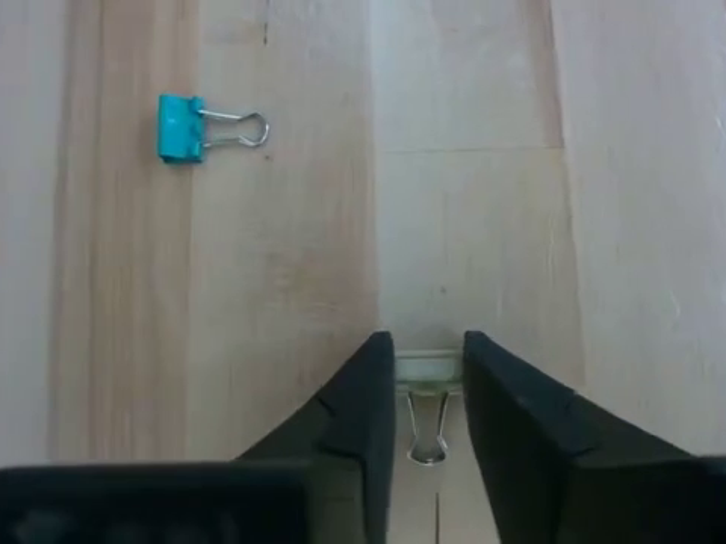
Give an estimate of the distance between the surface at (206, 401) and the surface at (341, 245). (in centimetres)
4.5

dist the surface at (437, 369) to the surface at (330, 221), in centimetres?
4.0

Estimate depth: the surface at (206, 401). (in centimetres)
10.9

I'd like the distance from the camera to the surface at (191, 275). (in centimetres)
11.3

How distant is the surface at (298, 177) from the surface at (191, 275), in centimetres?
3.3

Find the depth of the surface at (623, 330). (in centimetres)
10.3

